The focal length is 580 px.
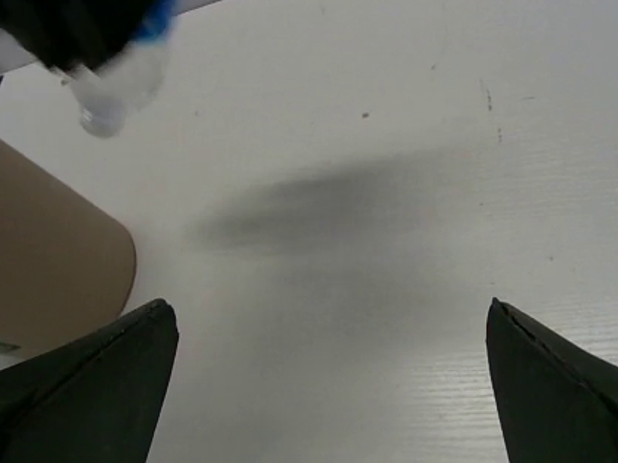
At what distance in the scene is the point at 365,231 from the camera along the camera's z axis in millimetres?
467

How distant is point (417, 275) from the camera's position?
428 mm

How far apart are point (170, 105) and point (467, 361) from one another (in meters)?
0.447

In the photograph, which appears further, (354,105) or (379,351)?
(354,105)

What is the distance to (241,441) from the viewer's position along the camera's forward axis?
439mm

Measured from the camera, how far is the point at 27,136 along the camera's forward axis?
2.559 feet

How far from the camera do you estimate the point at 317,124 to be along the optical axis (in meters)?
0.546

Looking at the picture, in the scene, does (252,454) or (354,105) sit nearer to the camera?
(252,454)

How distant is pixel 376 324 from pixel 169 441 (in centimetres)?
19.6

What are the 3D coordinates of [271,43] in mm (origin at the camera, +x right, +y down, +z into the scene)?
(-39, -200, 629)

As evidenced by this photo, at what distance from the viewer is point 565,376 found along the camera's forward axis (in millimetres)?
90

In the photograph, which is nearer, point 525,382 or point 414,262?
point 525,382

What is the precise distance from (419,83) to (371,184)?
0.104 meters

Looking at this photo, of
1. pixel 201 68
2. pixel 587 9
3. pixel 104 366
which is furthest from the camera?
pixel 201 68

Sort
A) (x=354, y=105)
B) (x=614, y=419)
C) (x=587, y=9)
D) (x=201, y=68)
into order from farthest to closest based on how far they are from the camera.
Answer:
1. (x=201, y=68)
2. (x=354, y=105)
3. (x=587, y=9)
4. (x=614, y=419)

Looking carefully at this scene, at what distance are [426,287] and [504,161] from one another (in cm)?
11.5

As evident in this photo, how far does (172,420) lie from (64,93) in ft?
1.636

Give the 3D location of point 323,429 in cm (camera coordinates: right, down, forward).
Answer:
(1.0, 14.2, 41.1)

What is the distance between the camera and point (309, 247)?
48.8cm

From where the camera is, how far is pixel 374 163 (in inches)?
19.43

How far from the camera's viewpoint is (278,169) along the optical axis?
0.544m

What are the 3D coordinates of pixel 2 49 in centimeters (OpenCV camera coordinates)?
(-42.7, -25.3, 84.7)

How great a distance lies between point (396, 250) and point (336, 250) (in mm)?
53
